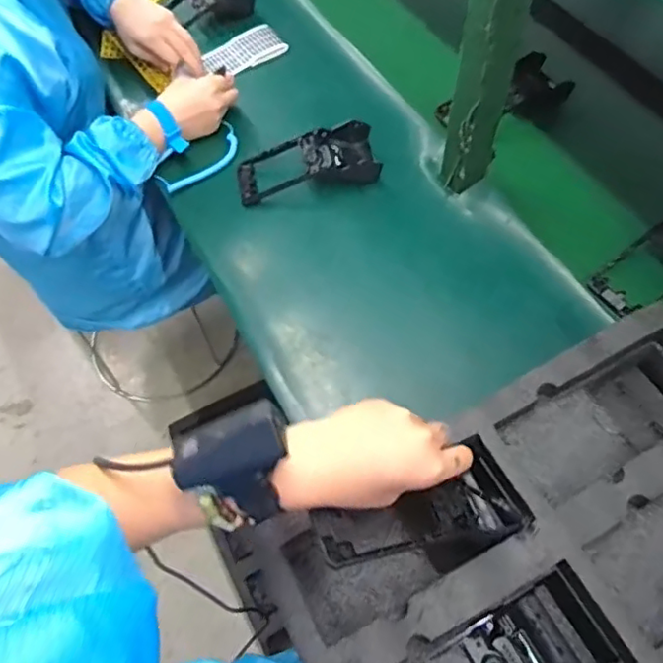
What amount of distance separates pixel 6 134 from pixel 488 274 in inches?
22.33

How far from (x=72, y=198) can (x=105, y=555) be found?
532mm

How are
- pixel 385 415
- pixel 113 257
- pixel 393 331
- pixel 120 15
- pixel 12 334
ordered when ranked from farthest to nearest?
pixel 12 334 → pixel 113 257 → pixel 120 15 → pixel 393 331 → pixel 385 415

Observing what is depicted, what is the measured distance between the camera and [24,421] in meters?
1.43

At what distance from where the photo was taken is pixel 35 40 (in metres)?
0.67

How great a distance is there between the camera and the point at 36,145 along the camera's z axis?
0.70 m

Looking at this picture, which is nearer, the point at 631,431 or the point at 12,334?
the point at 631,431

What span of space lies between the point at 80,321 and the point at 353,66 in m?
0.68

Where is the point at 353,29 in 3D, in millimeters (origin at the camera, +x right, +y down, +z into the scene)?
(42, -576, 1141)

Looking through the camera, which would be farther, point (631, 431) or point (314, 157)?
point (314, 157)

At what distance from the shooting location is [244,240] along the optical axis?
0.75 metres

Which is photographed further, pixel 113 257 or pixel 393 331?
pixel 113 257

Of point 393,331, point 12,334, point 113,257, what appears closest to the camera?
point 393,331

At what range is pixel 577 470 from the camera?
509 mm

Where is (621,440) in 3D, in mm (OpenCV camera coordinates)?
(255, 96, 527)

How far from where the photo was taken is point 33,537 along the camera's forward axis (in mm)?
336

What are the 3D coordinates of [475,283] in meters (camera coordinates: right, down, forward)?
(0.165, -0.055, 0.687)

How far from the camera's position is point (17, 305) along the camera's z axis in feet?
5.10

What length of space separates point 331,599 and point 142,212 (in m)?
0.69

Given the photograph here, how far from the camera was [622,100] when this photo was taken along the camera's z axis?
84.9cm

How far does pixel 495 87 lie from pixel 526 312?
0.792ft

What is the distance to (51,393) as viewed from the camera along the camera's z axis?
1.45 metres

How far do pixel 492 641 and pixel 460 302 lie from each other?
1.169 feet
